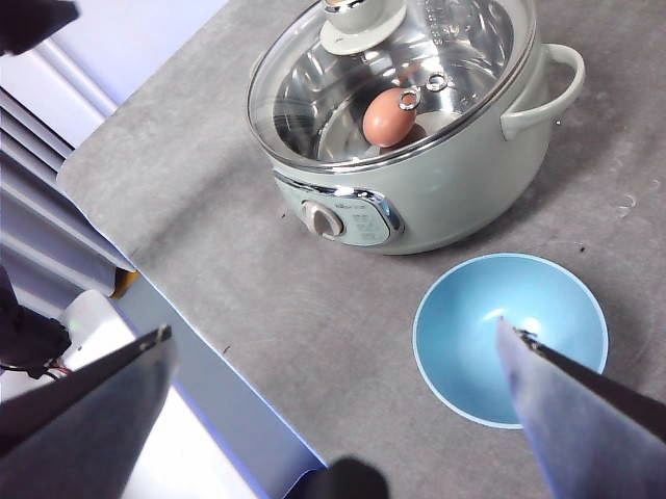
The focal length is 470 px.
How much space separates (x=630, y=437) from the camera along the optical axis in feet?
0.27

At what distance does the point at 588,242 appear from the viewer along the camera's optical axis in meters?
0.37

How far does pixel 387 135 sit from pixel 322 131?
0.08 m

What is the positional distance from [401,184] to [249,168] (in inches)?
12.06

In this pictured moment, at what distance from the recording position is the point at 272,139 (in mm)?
392

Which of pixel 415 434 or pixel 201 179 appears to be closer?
pixel 415 434

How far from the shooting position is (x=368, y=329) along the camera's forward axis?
0.41 meters

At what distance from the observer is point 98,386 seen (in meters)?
0.09

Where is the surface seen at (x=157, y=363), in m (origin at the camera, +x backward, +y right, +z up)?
(-0.114, -0.045, -0.028)

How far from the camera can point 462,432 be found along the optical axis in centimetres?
33.7

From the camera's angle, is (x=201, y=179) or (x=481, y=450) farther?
(x=201, y=179)

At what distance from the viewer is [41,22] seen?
0.29 metres

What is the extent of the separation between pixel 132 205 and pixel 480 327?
49.7 centimetres

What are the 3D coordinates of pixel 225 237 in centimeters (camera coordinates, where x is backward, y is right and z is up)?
(-53.9, -13.3, 1.2)

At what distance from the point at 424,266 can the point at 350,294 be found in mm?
73

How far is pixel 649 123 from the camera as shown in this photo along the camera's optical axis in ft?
1.34

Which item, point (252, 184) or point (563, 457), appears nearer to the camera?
point (563, 457)

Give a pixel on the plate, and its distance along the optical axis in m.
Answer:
[458, 343], 0.353 m
